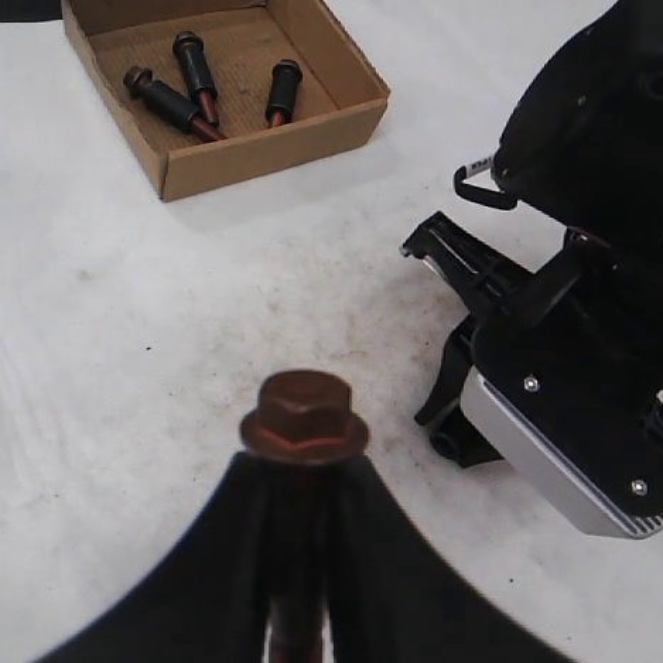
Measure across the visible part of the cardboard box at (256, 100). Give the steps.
Physical size ≈ 17.1 cm
Edge pixels: (105, 100), (386, 100)
Apparent size = 386 − 105 = 281 px
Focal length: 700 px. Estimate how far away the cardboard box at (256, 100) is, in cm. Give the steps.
Depth = focal length × physical size ÷ apparent size = 700 × 17.1 ÷ 281 = 42.6 cm
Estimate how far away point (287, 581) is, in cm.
10.8
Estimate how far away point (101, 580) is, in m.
0.296
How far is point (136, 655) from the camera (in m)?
0.063
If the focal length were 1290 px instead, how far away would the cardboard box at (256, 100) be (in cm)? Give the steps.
Depth = focal length × physical size ÷ apparent size = 1290 × 17.1 ÷ 281 = 78.5 cm
